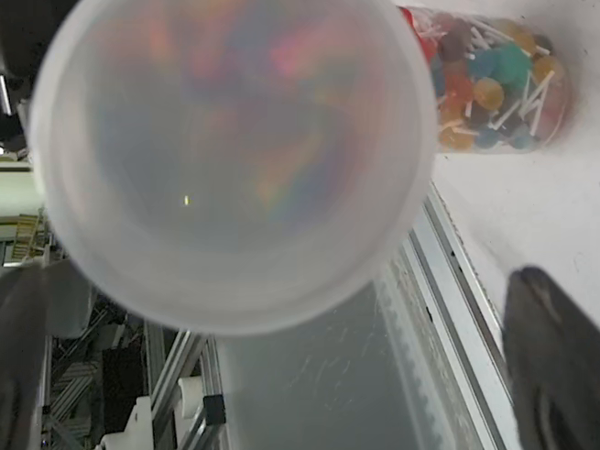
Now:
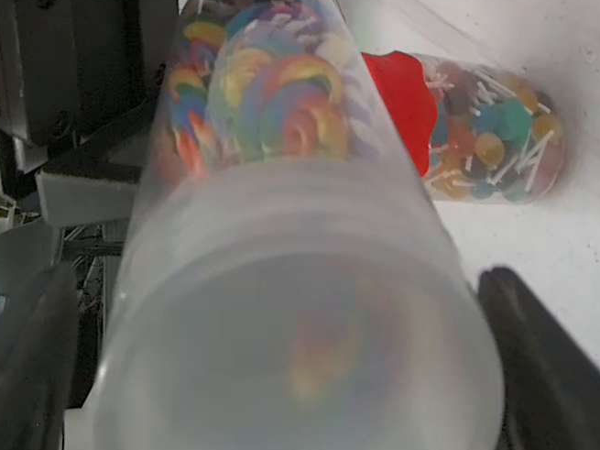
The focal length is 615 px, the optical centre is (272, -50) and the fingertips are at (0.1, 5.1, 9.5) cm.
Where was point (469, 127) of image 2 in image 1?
[466, 74]
